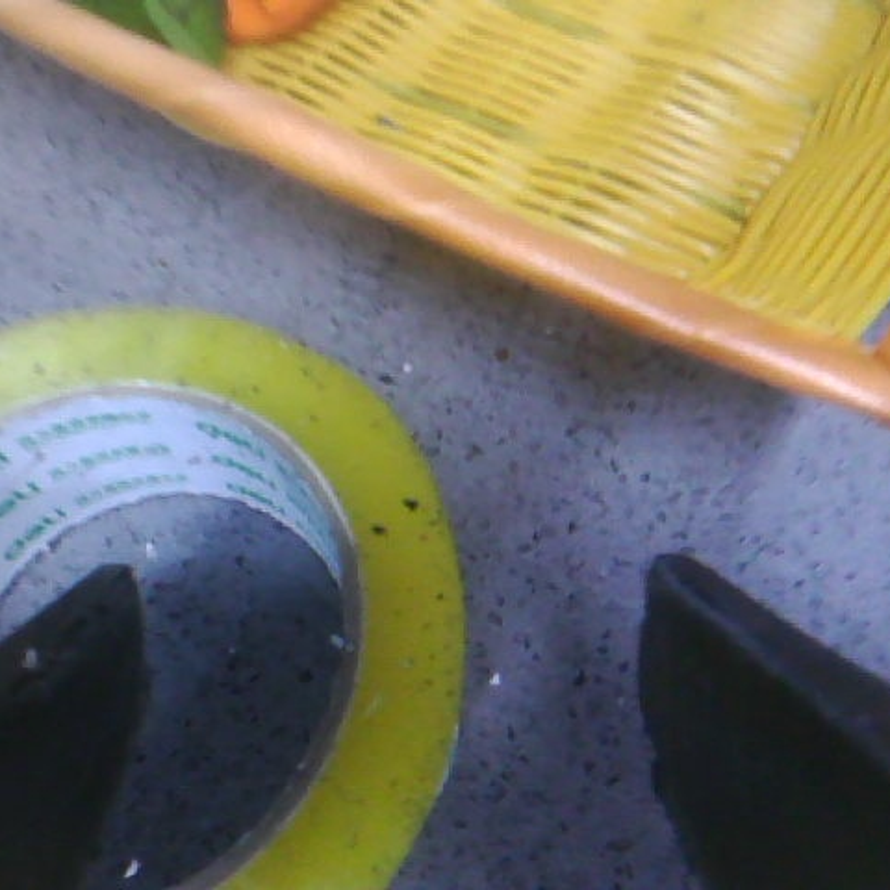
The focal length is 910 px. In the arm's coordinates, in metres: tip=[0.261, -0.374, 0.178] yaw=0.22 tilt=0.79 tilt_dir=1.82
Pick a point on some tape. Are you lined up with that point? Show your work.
Tape: pixel (69, 418)
Spot straight below the gripper: (381, 677)
Offset right in the picture ≈ -0.055 m
Offset up in the picture ≈ 0.044 m
Picture right, in the arm's axes = (cos(yaw), sin(yaw)) = (cos(0.22), sin(0.22)) = (0.976, 0.218)
Picture up, in the arm's axes = (-sin(yaw), cos(yaw)) = (-0.218, 0.976)
Move = offset right × picture right + offset up × picture up = -0.055 × (0.976, 0.218) + 0.044 × (-0.218, 0.976) = (-0.063, 0.031) m
Goal = tip + move = (0.261, -0.374) + (-0.063, 0.031) = (0.198, -0.343) m
Distance to move = √((-0.063)² + 0.031²) = 0.070 m
Lined up (within 0.02 m)? 0.070 ≥ 0.02, so no
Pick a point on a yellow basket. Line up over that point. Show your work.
Yellow basket: pixel (727, 175)
Spot straight below the gripper: (381, 677)
Offset right in the picture ≈ 0.076 m
Offset up in the picture ≈ 0.118 m
Picture right, in the arm's axes = (cos(yaw), sin(yaw)) = (cos(0.22), sin(0.22)) = (0.976, 0.218)
Picture up, in the arm's axes = (-sin(yaw), cos(yaw)) = (-0.218, 0.976)
Move = offset right × picture right + offset up × picture up = 0.076 × (0.976, 0.218) + 0.118 × (-0.218, 0.976) = (0.048, 0.132) m
Goal = tip + move = (0.261, -0.374) + (0.048, 0.132) = (0.309, -0.242) m
Distance to move = √(0.048² + 0.132²) = 0.140 m
Already lined up (within 0.02 m)? 0.140 ≥ 0.02, so no
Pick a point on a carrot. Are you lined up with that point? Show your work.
Carrot: pixel (249, 26)
Spot straight below the gripper: (381, 677)
Offset right in the picture ≈ -0.037 m
Offset up in the picture ≈ 0.163 m
Picture right, in the arm's axes = (cos(yaw), sin(yaw)) = (cos(0.22), sin(0.22)) = (0.976, 0.218)
Picture up, in the arm's axes = (-sin(yaw), cos(yaw)) = (-0.218, 0.976)
Move = offset right × picture right + offset up × picture up = -0.037 × (0.976, 0.218) + 0.163 × (-0.218, 0.976) = (-0.072, 0.151) m
Goal = tip + move = (0.261, -0.374) + (-0.072, 0.151) = (0.189, -0.223) m
Distance to move = √((-0.072)² + 0.151²) = 0.167 m
Lined up (within 0.02 m)? 0.167 ≥ 0.02, so no
